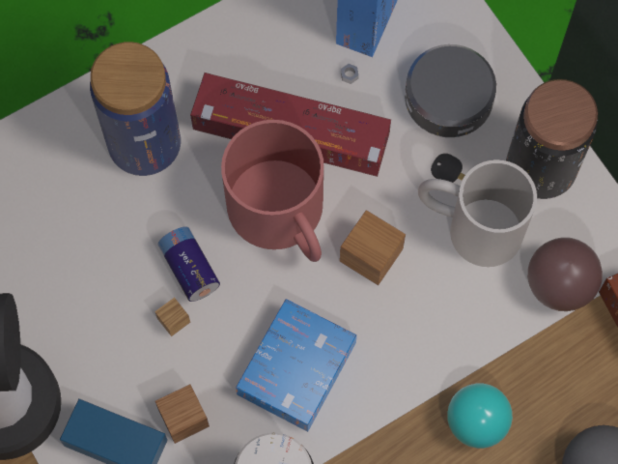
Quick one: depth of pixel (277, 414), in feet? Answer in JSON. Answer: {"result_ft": 4.6}
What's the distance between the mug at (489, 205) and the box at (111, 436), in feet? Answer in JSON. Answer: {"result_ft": 1.3}
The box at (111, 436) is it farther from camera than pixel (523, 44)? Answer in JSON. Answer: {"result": false}
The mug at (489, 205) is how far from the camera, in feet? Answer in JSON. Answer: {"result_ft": 4.8}
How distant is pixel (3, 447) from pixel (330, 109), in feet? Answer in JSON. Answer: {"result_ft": 1.4}
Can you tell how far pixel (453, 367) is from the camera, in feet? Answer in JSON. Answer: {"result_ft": 4.7}
